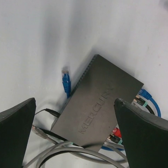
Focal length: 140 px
- Which is further off, the loose blue plug located at x=66, y=82 or the spot at x=12, y=142?
- Between the loose blue plug located at x=66, y=82 and the spot at x=12, y=142, the greater distance from the camera belongs to the loose blue plug located at x=66, y=82.
- What's the range from the camera to the loose grey plug located at x=37, y=131?
- The distance from the camera to the loose grey plug located at x=37, y=131 is 256 mm.
- How far does the switch located at x=102, y=100 lie from the point of view of this shot?
- The distance from the camera to the switch located at x=102, y=100 is 241 mm.
